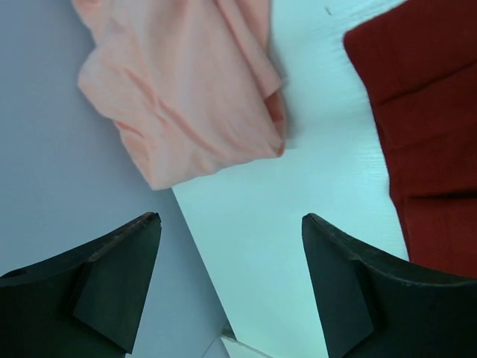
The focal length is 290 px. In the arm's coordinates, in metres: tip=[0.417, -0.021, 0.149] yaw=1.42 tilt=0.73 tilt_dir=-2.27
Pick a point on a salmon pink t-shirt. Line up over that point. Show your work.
Salmon pink t-shirt: pixel (194, 97)
Where the gripper would land: (334, 135)
Gap right in the image: about -0.122 m
Gap up in the image: about 0.022 m
Image right, in the arm's axes = (cos(yaw), sin(yaw)) = (cos(1.42), sin(1.42)) = (0.150, 0.989)
Image up, in the arm's axes = (-sin(yaw), cos(yaw)) = (-0.989, 0.150)
Move = gap right * image right + gap up * image up = -0.122 * (0.150, 0.989) + 0.022 * (-0.989, 0.150) = (-0.040, -0.117) m
Goal = tip + move = (0.417, -0.021) + (-0.040, -0.117) = (0.377, -0.138) m
Length of the move = sqrt((-0.040)^2 + (-0.117)^2) = 0.124 m
Lined up before the move (within 0.02 m)? 0.124 >= 0.02, so no
